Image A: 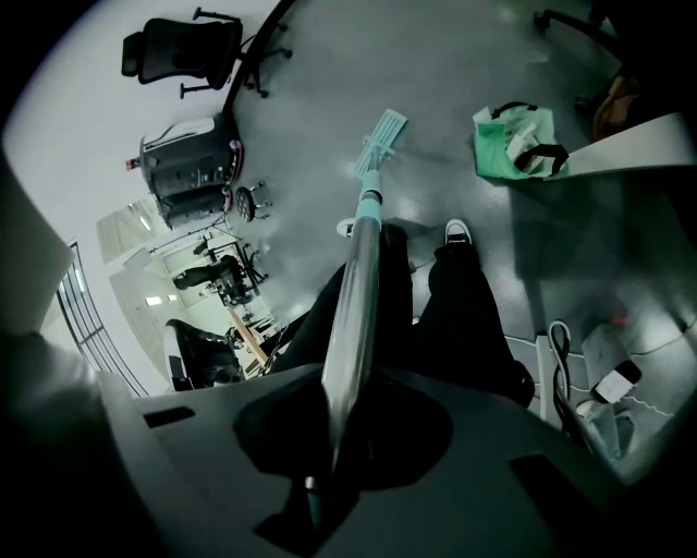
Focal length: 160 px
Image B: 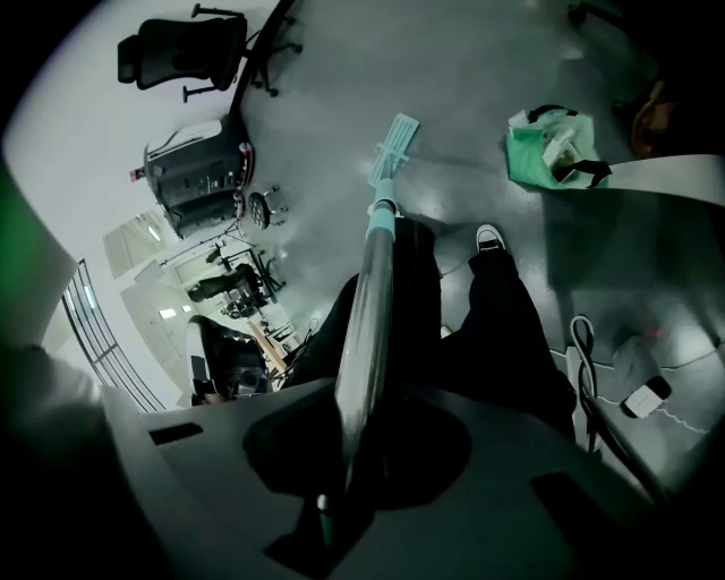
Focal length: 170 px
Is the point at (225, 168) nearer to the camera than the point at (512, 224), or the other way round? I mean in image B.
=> The point at (512, 224)
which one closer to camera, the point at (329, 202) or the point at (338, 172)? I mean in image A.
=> The point at (338, 172)
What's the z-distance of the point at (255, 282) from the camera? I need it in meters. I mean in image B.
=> About 2.04 m
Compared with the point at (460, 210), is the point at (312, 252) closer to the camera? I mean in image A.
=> No
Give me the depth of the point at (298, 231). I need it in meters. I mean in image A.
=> About 1.29 m
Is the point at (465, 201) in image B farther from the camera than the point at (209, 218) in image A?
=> No
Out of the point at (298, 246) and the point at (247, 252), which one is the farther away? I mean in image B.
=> The point at (247, 252)
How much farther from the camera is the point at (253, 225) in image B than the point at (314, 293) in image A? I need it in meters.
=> 0.49 m
